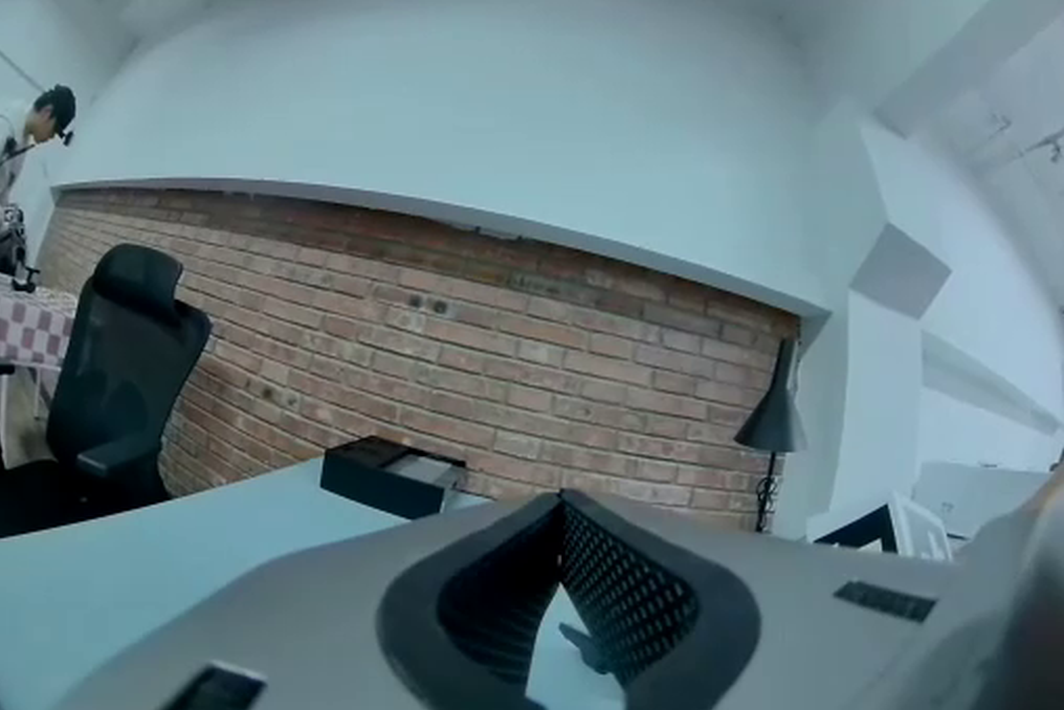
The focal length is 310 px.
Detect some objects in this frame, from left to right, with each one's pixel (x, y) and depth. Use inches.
- black storage box: [407, 482]; 20.0 in
- black desk lamp: [773, 428]; 19.9 in

